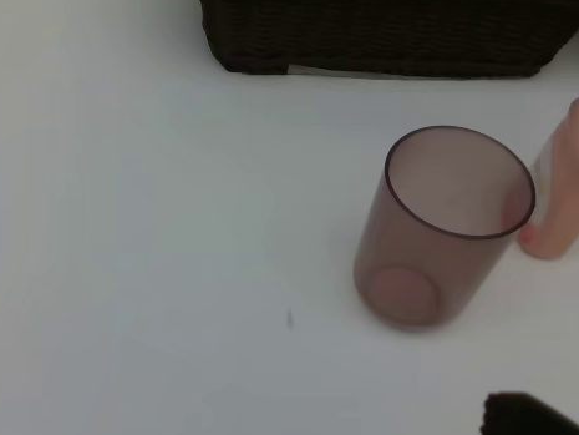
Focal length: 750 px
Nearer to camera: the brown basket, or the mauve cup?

The mauve cup.

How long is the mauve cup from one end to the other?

Roughly 4.5 inches.

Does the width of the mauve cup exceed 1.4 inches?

Yep.

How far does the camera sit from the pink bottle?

Roughly 16.7 inches.

